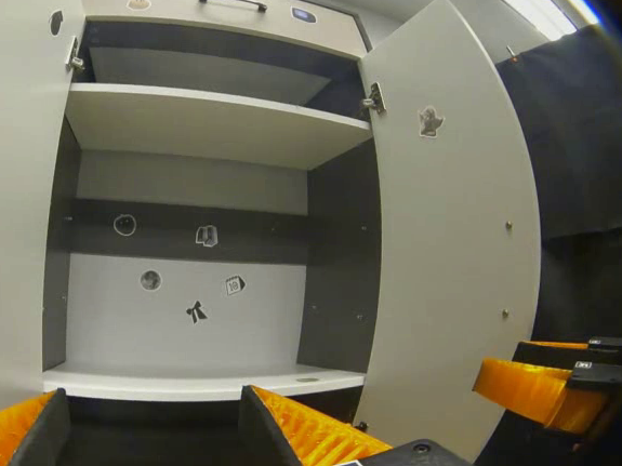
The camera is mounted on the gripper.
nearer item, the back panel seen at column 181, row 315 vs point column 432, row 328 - Point column 432, row 328.
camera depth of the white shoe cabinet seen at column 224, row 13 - 41.7 cm.
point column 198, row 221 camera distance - 63.6 cm.
